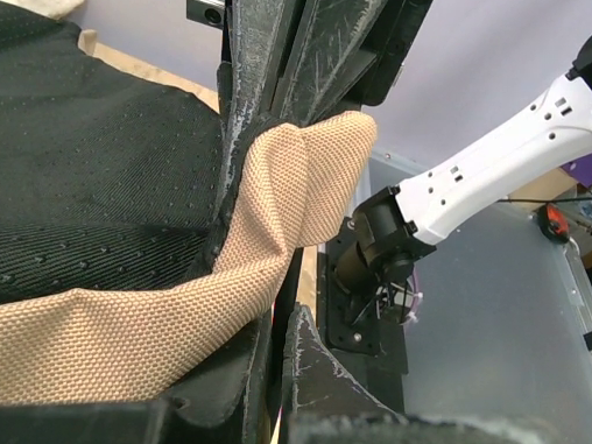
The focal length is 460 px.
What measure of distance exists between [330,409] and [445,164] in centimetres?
44.0

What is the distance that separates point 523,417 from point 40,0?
0.785 m

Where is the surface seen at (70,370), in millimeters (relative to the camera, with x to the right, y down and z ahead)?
(-40, 26, 80)

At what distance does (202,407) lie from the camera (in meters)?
0.069

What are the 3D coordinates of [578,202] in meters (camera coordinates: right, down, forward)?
(0.649, -0.045, 1.024)

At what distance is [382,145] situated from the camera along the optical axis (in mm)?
794

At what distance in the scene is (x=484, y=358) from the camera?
2.030ft

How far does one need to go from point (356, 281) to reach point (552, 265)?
0.505 m

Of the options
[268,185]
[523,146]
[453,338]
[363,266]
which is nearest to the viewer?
[268,185]

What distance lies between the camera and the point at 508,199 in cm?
89.0

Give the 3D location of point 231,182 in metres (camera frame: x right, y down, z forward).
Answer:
(-0.016, -0.009, 0.110)

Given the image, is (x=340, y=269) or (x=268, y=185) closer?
(x=268, y=185)

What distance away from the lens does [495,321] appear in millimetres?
673

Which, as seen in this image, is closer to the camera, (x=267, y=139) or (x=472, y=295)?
(x=267, y=139)

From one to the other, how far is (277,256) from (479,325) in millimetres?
633

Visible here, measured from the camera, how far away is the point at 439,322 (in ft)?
2.030

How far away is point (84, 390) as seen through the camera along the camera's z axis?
0.081 m

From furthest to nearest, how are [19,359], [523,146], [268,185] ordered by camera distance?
[523,146]
[268,185]
[19,359]

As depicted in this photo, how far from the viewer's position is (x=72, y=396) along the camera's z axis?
8.0 centimetres

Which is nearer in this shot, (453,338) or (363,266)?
(363,266)

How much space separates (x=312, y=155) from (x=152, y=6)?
0.616 metres

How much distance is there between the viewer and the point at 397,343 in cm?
56.1

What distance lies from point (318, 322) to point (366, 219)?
0.134 meters
